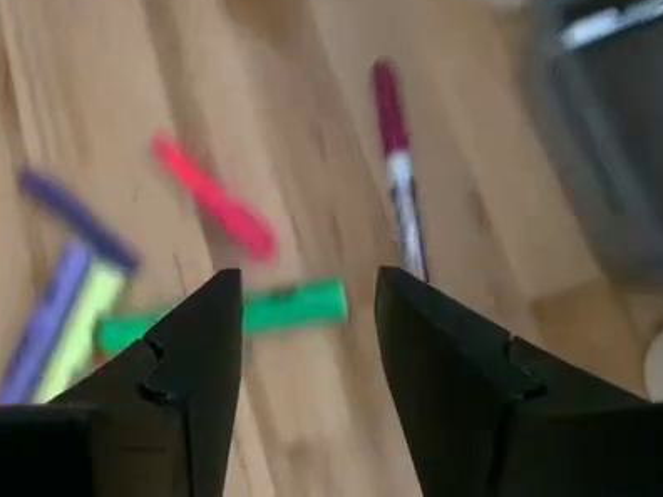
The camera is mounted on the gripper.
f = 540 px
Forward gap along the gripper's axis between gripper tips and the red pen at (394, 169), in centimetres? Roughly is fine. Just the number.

14

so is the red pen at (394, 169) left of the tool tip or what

nope

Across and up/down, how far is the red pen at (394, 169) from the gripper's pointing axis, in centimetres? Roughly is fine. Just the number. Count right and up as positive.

5, -2

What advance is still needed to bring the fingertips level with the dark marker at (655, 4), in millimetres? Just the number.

155

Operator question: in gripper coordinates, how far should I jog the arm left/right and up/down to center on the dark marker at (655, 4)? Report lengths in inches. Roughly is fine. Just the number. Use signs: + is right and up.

6, 2

